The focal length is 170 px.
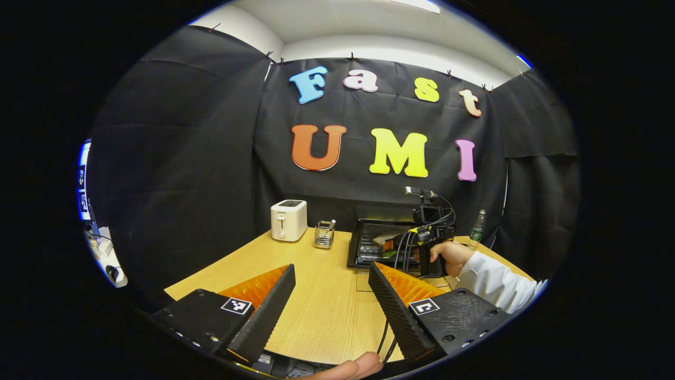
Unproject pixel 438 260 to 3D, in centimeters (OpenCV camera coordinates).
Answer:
(23.6, 17.5, 30.2)

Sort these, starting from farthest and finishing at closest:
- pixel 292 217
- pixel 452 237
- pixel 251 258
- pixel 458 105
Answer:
pixel 458 105 > pixel 292 217 > pixel 251 258 > pixel 452 237

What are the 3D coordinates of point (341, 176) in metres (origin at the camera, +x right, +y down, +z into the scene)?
(0.037, -0.100, 0.890)

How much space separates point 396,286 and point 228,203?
0.879 meters

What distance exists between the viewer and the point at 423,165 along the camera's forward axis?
0.852 m

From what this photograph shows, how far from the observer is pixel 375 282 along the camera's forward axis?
0.126m

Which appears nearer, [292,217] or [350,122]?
[292,217]

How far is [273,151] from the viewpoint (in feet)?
2.890

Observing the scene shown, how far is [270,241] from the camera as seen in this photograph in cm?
62.1

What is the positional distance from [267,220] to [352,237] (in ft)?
2.184

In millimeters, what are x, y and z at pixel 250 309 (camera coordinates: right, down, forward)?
(-45, 71, 61)

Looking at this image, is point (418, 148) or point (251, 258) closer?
point (251, 258)

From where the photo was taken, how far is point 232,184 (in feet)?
2.492

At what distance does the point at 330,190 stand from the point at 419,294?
823mm

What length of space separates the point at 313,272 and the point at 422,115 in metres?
1.087

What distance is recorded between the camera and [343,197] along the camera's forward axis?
2.925 feet

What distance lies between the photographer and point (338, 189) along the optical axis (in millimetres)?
893

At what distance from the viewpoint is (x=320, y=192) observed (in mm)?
900

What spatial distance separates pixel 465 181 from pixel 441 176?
187mm

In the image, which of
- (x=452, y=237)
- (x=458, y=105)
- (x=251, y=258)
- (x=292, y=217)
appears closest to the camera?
(x=452, y=237)

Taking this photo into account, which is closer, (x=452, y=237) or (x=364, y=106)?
(x=452, y=237)

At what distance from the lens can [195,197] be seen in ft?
1.864

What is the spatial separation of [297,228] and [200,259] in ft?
1.849
